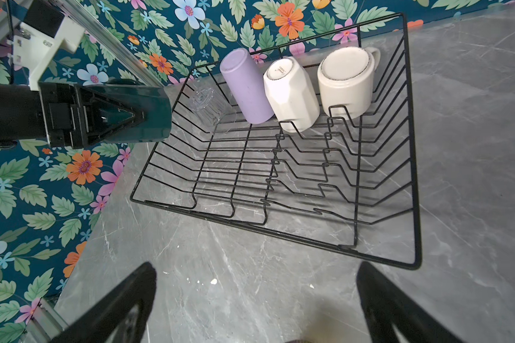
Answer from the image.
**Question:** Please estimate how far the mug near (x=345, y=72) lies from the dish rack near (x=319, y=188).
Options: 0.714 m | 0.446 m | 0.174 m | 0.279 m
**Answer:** 0.174 m

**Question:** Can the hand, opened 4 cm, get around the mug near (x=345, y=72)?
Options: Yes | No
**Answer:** No

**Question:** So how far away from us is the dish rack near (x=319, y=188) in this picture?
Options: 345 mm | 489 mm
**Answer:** 345 mm

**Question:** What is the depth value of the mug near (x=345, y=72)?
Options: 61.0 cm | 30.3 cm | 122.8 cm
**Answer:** 30.3 cm

